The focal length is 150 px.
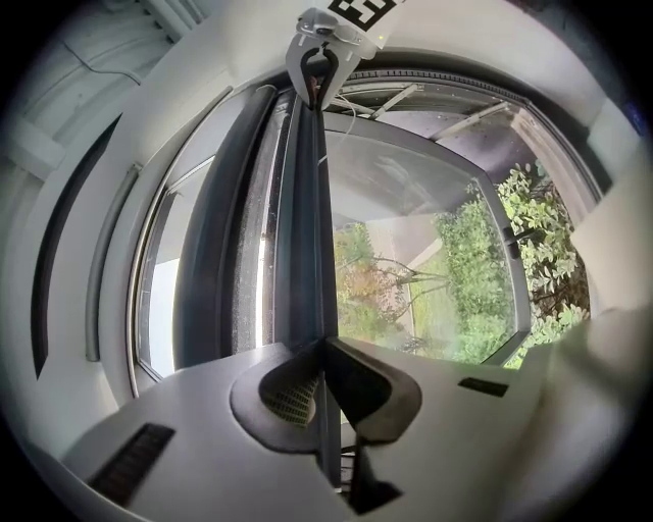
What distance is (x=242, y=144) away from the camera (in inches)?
6.32

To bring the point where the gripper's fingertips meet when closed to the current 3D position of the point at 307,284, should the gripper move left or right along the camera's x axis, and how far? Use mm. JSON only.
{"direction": "left", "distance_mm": 22}

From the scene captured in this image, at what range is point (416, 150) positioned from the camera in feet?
1.299

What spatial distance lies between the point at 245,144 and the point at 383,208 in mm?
756

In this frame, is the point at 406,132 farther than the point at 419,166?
No

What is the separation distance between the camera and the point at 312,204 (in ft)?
0.429

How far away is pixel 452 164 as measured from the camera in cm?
42.5

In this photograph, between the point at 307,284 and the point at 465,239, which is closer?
the point at 307,284

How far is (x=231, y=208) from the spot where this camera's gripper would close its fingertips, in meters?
0.159

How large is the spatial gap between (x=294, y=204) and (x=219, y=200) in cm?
8.4

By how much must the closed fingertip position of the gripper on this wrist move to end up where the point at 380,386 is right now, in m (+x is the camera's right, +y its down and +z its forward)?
(0.017, 0.005, -0.052)

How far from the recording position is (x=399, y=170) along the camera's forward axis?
510 mm

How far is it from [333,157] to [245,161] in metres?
0.385

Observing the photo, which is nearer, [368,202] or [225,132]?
[225,132]

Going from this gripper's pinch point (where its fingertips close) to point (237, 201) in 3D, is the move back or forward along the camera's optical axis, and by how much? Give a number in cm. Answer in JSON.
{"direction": "forward", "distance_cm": 4.0}

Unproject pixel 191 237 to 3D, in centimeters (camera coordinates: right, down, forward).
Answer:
(-12.9, -2.3, 12.0)

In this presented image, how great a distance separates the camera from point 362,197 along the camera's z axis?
685mm

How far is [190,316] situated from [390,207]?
87.6 cm

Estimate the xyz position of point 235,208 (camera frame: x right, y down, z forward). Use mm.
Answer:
(-97, -56, 148)

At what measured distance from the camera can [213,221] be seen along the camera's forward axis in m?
0.130

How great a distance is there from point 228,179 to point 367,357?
0.694 feet

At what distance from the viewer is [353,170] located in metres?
0.520

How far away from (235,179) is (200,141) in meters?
0.459

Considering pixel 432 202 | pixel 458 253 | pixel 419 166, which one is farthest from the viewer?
pixel 458 253

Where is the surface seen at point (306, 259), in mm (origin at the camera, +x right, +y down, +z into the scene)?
(-15, -1, 119)

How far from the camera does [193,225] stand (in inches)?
4.88

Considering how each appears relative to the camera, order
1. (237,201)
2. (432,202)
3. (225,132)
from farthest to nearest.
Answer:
(432,202), (225,132), (237,201)
